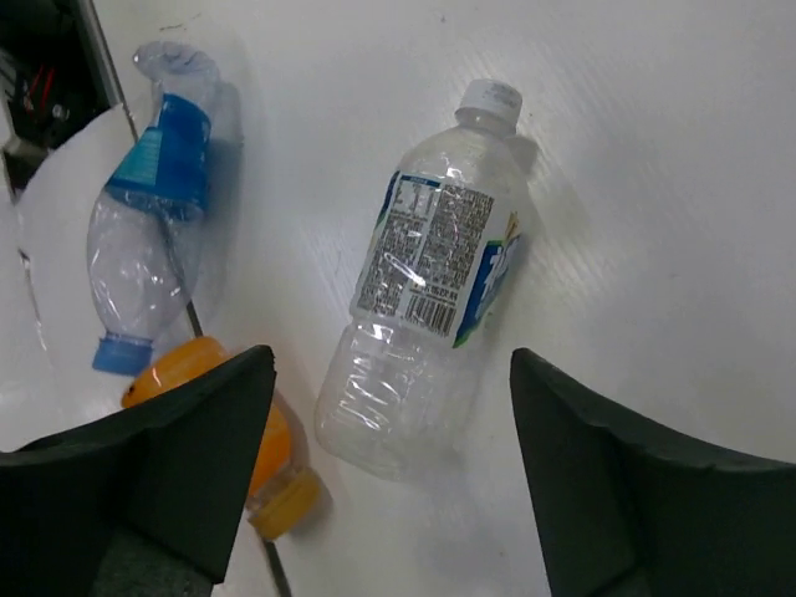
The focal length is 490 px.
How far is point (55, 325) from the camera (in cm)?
39.5
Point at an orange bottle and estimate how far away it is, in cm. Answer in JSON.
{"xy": [282, 488], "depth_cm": 27.2}
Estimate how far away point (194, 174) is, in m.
0.310
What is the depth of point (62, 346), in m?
0.389
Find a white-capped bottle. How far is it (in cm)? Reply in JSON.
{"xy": [404, 370], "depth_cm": 22.2}
